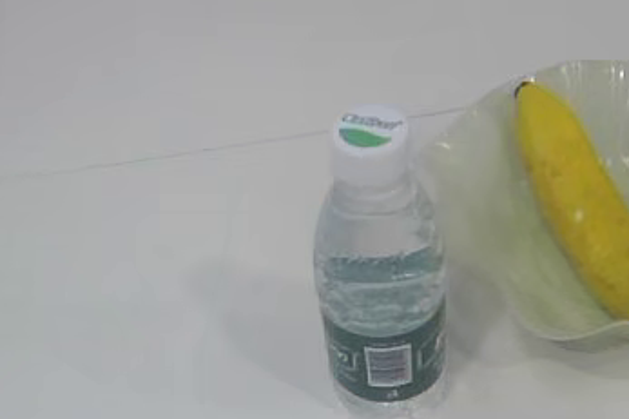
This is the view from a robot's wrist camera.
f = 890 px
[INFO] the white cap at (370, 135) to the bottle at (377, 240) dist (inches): 1.9
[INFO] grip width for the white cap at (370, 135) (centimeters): 2.8
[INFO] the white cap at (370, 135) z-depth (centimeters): 33.0
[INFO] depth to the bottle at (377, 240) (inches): 14.2
